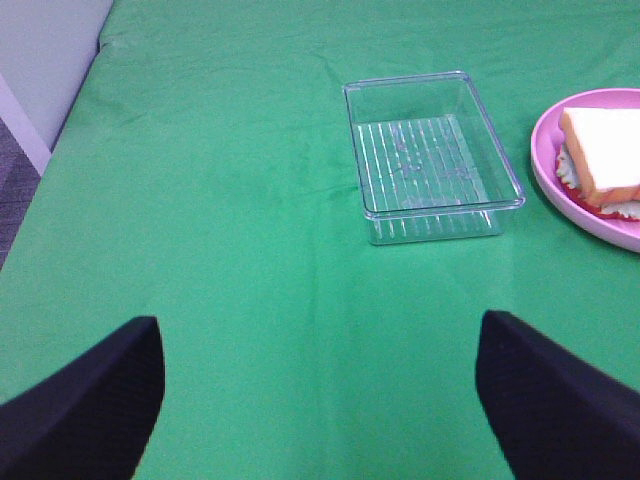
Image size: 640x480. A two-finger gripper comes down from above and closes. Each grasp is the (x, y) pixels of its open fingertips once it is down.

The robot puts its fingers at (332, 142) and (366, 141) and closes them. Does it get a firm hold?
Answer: Yes

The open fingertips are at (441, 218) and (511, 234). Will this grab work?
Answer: No

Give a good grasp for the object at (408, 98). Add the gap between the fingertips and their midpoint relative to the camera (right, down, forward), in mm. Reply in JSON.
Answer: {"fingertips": [[455, 147], [505, 143]], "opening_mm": 49, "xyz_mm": [162, -72, 494]}

